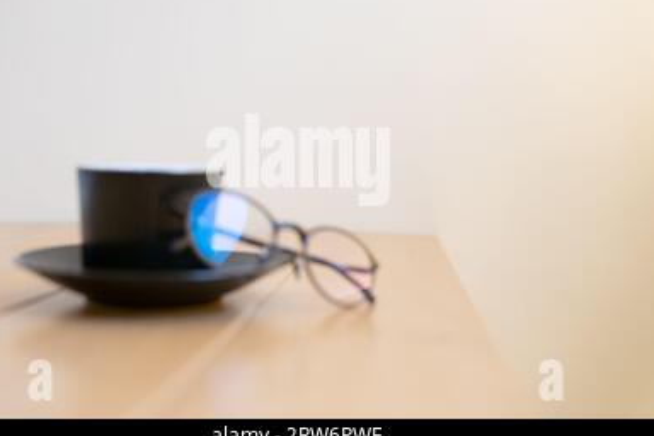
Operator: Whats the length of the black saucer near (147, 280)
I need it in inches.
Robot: 5.9
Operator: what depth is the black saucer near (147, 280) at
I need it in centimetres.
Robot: 70.3
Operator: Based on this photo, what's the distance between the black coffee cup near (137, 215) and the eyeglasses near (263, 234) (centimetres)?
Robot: 7.8
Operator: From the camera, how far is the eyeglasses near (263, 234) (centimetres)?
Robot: 75.3
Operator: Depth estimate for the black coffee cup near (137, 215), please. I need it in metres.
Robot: 0.720
